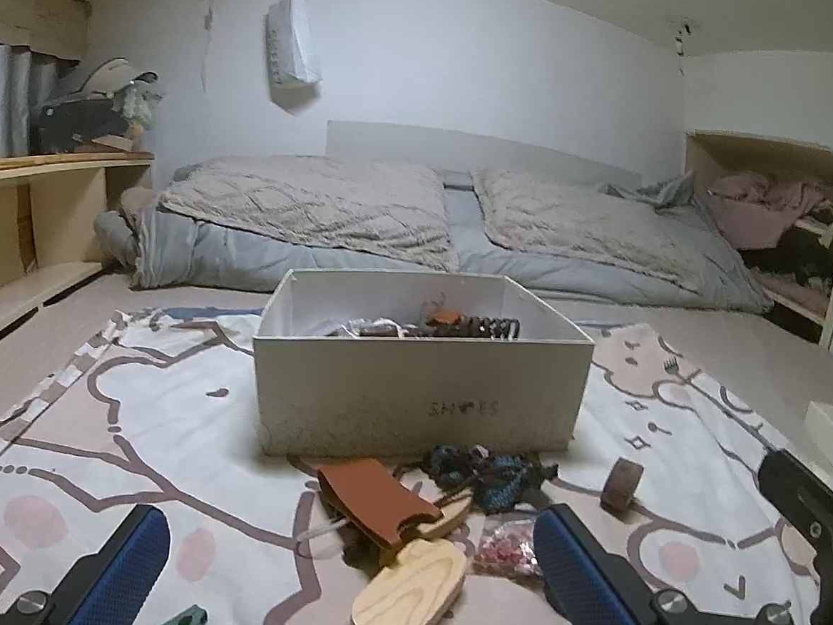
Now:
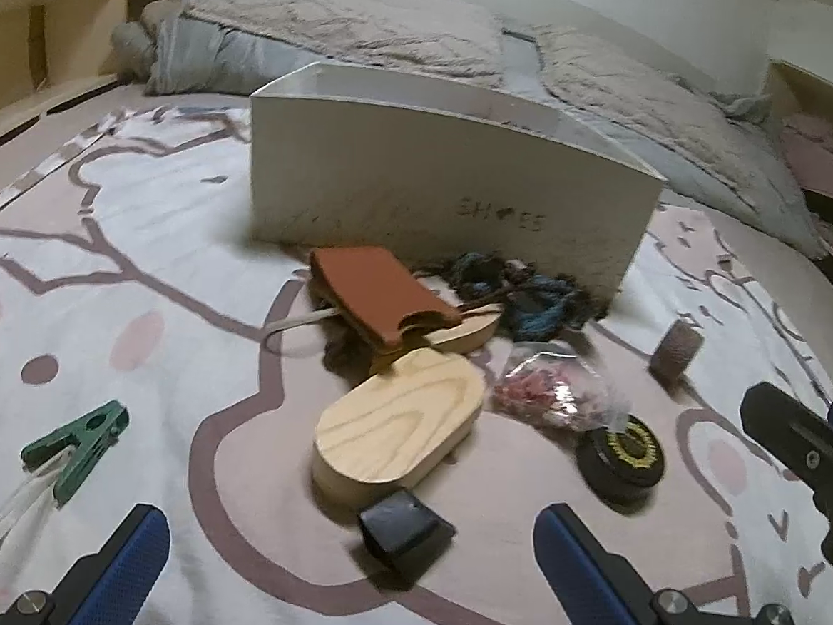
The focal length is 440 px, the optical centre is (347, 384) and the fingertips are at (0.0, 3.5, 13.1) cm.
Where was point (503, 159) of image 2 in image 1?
[460, 364]
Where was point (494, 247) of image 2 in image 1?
[461, 439]
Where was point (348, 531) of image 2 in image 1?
out of view
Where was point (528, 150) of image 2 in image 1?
[479, 353]
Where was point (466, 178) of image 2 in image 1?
[432, 385]
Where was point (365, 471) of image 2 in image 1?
out of view
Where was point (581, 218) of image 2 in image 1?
[529, 395]
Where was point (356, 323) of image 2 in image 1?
[364, 529]
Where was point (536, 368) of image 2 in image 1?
[504, 535]
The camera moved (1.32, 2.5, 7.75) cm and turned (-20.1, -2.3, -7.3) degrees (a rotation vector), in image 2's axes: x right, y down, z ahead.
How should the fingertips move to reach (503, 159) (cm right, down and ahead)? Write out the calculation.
Same point in image 1: (460, 364)
Lens distortion: too large to triangulate
Depth by eye ≈ 24.6 cm
Right of the camera ≈ 10.2 cm
Down from the camera ≈ -14.6 cm
From the fingertips = (right, down, depth) - fingertips = (10.2, -14.6, 24.6) - (0.0, 3.5, 13.1) = (10.2, -18.1, 11.5) cm
Would the fingertips close on that exact spot? no
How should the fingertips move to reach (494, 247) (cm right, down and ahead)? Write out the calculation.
Same point in image 1: (461, 439)
Lens distortion: too large to triangulate
Depth by eye ≈ 29.5 cm
Right of the camera ≈ 10.6 cm
Down from the camera ≈ -9.9 cm
From the fingertips = (right, down, depth) - fingertips = (10.6, -9.9, 29.5) - (0.0, 3.5, 13.1) = (10.6, -13.4, 16.4) cm
Would the fingertips close on that exact spot? no
